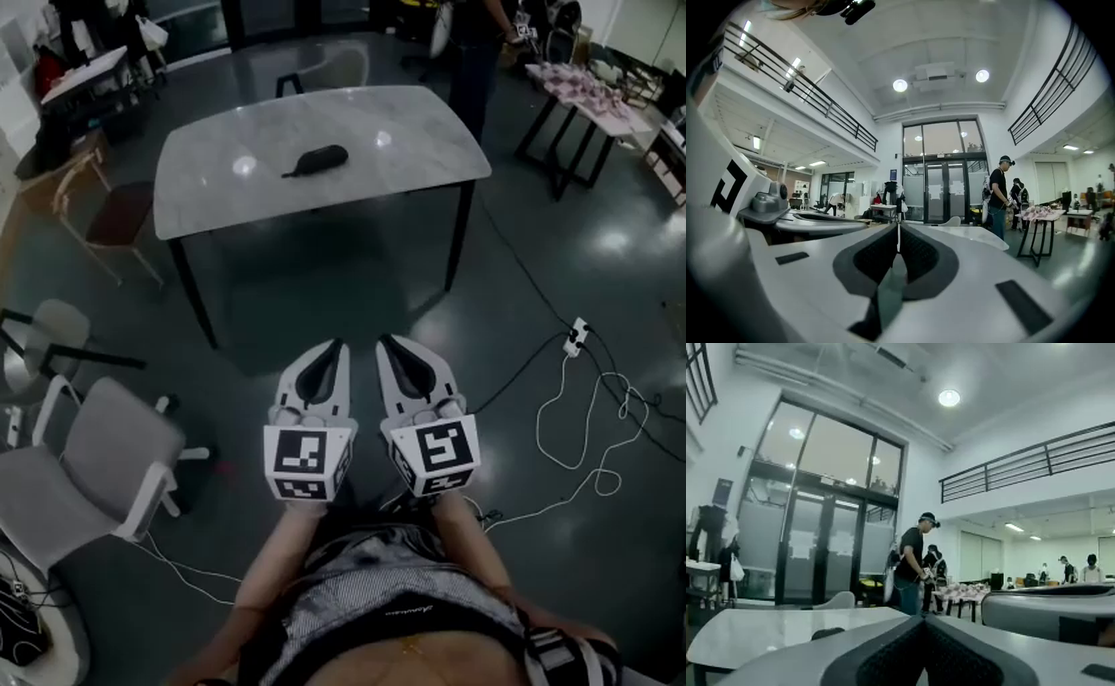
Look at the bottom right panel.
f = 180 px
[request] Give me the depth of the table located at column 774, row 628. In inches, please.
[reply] 26.3
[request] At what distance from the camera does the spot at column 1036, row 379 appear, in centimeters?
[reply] 266.9
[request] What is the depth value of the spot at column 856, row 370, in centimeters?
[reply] 344.2
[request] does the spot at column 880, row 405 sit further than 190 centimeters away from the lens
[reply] yes
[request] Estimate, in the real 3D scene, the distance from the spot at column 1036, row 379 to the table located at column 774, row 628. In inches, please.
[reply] 204.9
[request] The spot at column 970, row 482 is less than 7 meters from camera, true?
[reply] yes
